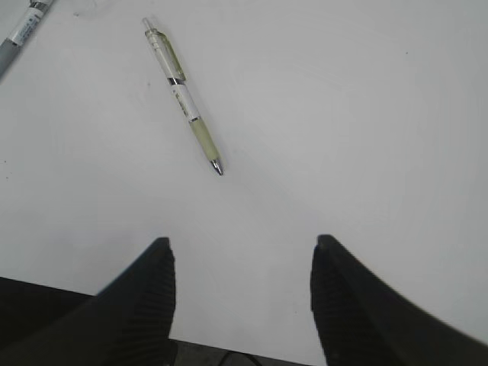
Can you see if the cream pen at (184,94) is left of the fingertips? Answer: Yes.
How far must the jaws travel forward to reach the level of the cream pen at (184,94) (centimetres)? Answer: Roughly 22.5 cm.
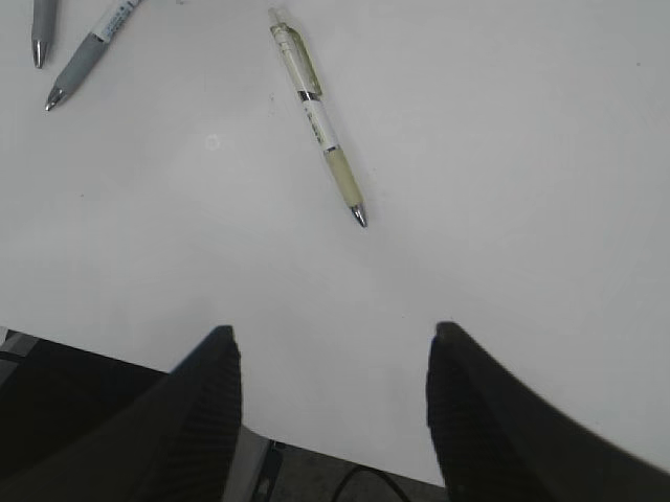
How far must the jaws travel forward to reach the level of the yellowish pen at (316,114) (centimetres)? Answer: Roughly 22.8 cm.
